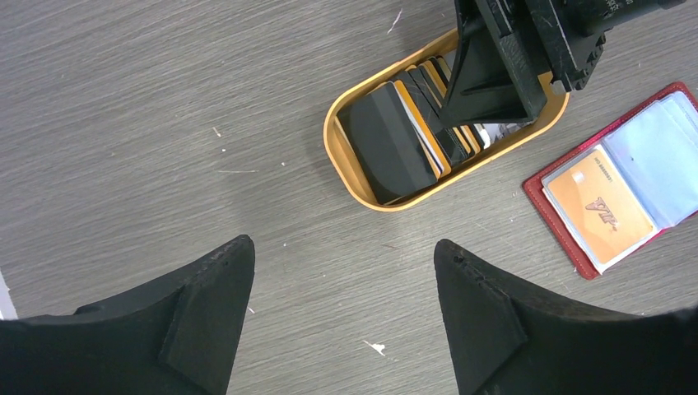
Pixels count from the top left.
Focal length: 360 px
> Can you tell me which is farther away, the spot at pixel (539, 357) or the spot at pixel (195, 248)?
the spot at pixel (195, 248)
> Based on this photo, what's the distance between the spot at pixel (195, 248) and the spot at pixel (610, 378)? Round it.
0.33m
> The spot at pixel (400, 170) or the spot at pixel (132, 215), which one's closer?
the spot at pixel (400, 170)
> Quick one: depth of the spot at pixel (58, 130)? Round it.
0.33m
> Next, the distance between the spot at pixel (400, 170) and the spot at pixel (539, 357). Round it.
0.22m
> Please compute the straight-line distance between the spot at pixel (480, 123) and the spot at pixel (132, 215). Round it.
0.31m
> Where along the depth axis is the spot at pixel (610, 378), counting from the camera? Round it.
0.05m
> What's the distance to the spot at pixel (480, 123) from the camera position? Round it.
0.24m
